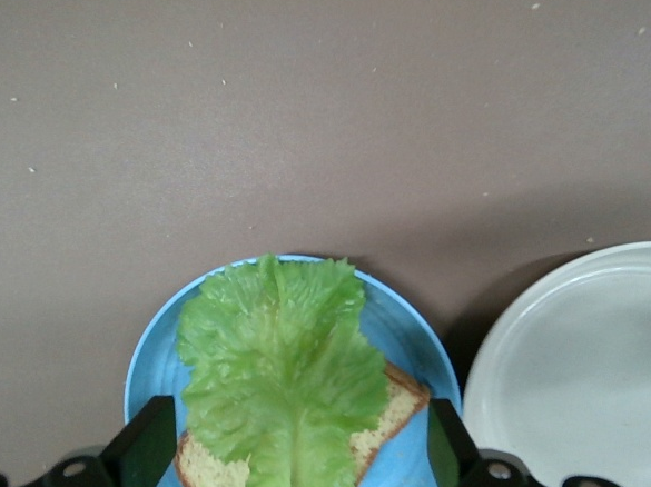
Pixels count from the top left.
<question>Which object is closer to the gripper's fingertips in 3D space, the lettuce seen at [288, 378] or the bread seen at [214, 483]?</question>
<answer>lettuce</answer>
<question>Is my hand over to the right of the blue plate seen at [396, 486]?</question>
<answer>Nope</answer>
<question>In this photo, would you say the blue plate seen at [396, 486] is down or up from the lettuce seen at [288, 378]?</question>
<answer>down</answer>
